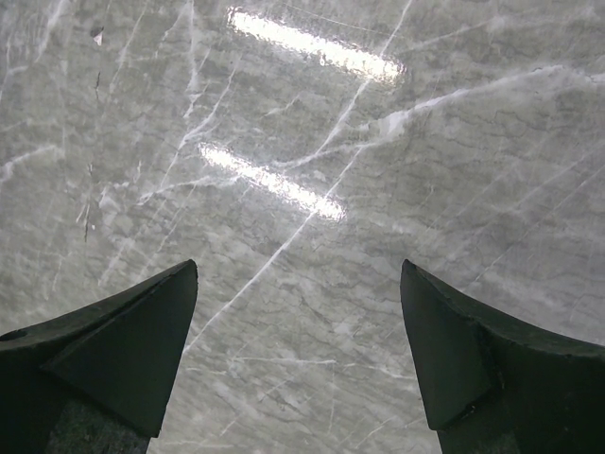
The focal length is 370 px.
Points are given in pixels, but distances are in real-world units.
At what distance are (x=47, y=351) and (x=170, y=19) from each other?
0.247 metres

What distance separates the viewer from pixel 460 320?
0.089 metres

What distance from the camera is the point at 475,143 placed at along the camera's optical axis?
0.194 meters

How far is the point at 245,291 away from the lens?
28.5cm

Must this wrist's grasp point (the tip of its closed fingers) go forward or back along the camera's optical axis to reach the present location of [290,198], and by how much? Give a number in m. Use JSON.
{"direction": "forward", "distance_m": 0.098}

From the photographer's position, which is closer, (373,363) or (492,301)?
(492,301)

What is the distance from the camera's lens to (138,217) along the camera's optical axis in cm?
31.0

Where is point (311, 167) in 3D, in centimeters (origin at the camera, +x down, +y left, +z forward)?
(-3.6, -0.1, 23.6)

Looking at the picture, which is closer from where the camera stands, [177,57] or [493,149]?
[493,149]

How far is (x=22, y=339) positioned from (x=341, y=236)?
18.4 cm

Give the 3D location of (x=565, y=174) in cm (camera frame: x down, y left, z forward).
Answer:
(-2.5, -12.6, 18.2)

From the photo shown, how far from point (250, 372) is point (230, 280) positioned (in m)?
0.081

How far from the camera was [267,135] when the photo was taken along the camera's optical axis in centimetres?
24.2

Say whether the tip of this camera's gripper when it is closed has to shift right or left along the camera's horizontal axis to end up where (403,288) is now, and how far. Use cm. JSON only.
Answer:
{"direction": "right", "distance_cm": 4.2}

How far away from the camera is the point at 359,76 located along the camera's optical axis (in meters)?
0.209

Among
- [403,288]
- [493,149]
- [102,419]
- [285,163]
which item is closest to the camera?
[102,419]

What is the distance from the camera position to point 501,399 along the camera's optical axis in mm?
70

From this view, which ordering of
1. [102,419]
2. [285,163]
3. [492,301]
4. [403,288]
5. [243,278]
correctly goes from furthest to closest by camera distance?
1. [243,278]
2. [285,163]
3. [492,301]
4. [403,288]
5. [102,419]

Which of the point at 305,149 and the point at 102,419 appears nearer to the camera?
the point at 102,419

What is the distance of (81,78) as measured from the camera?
0.295 meters

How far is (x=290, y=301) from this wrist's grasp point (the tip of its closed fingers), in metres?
0.126

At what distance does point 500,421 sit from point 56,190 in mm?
395

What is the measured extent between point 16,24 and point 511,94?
381 mm

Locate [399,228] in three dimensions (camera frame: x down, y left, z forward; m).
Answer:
(0.002, -0.054, 0.223)

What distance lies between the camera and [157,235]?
1.006 feet

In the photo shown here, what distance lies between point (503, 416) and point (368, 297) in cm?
17.4

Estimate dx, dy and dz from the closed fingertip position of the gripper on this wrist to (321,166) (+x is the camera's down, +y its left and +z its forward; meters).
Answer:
(-0.055, -0.013, 0.083)
